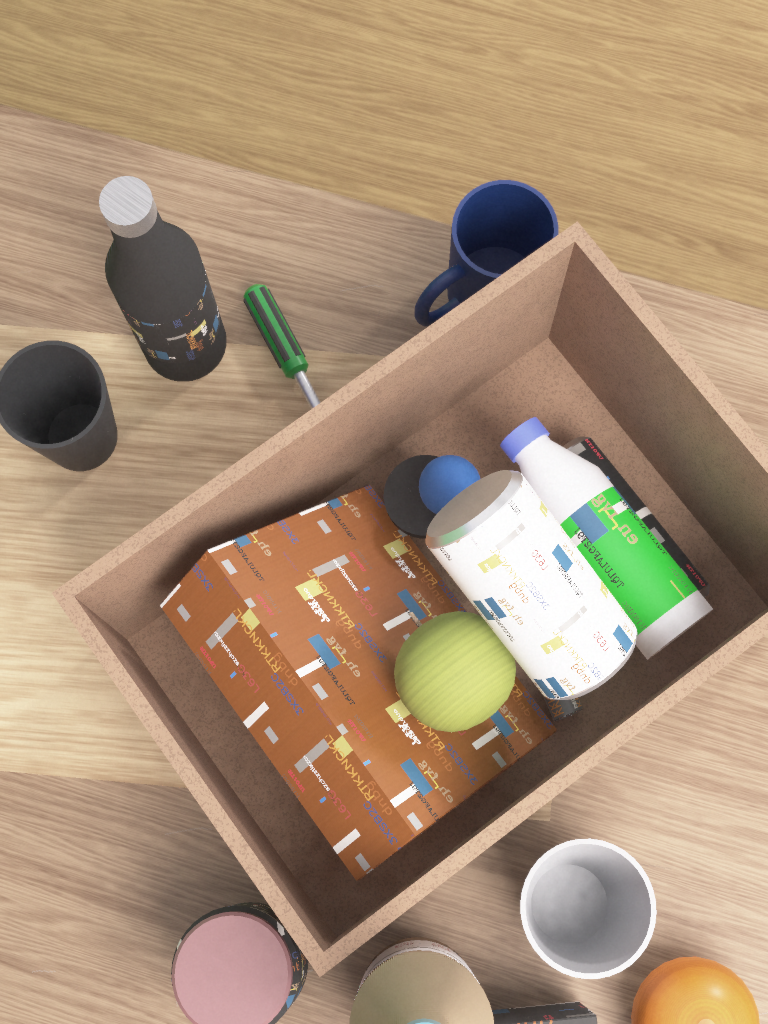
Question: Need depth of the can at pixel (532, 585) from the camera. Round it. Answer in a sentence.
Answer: That's 80cm.

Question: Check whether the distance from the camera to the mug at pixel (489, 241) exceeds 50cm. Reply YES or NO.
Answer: YES

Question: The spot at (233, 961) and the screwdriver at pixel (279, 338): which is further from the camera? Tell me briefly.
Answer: The screwdriver at pixel (279, 338), by depth.

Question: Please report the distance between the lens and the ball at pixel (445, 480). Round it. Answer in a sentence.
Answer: That's 93cm.

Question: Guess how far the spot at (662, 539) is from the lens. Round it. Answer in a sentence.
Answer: I'd estimate 97cm.

